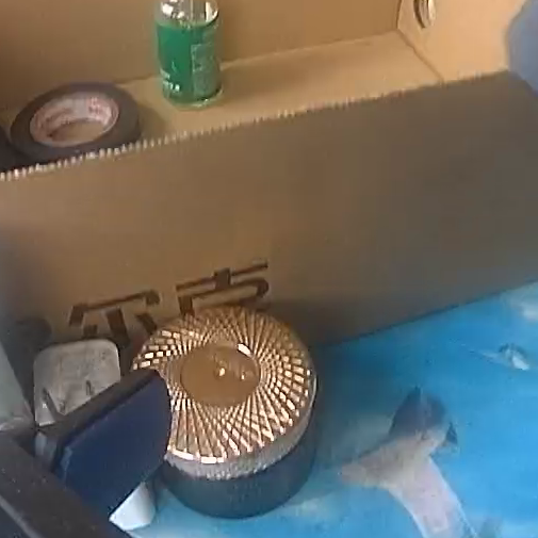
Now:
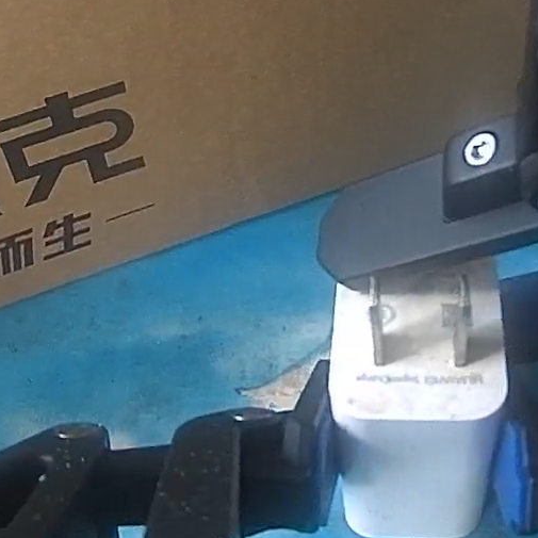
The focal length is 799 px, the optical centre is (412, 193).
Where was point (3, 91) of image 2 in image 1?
[188, 267]
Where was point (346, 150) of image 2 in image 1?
[405, 300]
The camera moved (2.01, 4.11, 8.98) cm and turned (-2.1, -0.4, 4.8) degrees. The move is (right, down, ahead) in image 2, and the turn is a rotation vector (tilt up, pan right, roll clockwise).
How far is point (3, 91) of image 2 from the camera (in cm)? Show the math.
Same point in image 1: (188, 267)
Lens distortion: too large to triangulate
Depth: about 15.1 cm
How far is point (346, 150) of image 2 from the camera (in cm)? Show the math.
Same point in image 1: (405, 300)
Lens distortion: small
Without the rotation = (405, 300) rotated by (2.1, 0.4, -4.8) degrees = (418, 270)
Disparity in y = 270 - 150 = 120 px
Pixels from centre = 270 - 193 = 77 px
Depth = (focal length * move down - pixels from centre * move ahead) / disparity = (799 * 4.11 - 77 * 8.98) / 120 = (3283.89 - 691.46) / 120 = 2592.43 / 120 = 21.6 cm
